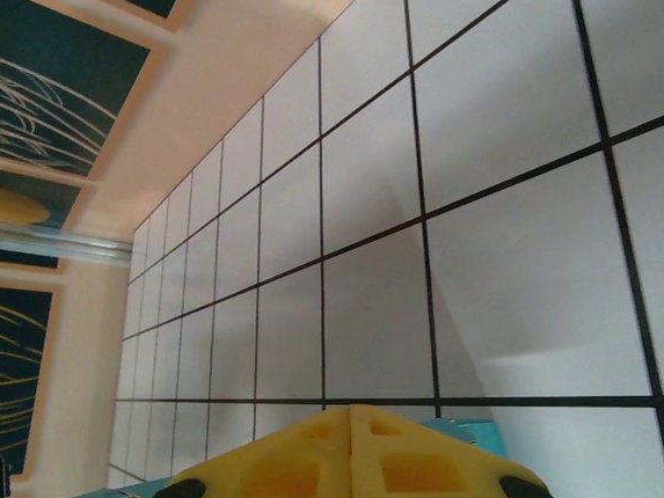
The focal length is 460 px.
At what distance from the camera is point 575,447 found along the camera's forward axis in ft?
0.565

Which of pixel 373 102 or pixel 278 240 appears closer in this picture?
pixel 373 102

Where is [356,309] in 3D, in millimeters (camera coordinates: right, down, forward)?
(16, 39, 295)

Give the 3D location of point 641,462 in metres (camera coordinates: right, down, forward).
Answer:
(0.108, 0.075, 0.154)

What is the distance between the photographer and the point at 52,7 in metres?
0.367

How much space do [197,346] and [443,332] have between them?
350mm

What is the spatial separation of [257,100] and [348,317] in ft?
0.930

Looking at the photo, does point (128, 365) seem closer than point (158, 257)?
No

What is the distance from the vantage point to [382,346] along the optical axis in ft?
0.883

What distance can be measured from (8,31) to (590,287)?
1.556ft

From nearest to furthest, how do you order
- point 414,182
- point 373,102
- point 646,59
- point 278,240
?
point 646,59 → point 414,182 → point 373,102 → point 278,240

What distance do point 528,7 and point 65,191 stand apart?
26.96 inches

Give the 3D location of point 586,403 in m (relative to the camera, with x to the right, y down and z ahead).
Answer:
(0.099, 0.060, 0.172)

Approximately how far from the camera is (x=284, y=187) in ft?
1.318

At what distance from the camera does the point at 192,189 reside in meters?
0.610

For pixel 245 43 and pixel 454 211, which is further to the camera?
pixel 245 43

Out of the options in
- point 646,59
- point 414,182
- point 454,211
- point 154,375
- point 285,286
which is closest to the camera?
point 646,59

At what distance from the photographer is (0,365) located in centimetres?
77.1

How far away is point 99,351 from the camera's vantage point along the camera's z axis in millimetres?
859

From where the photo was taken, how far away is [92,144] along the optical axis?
56.4cm

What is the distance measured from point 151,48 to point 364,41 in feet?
0.649

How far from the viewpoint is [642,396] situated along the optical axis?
158mm

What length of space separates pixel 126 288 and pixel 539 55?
34.72 inches
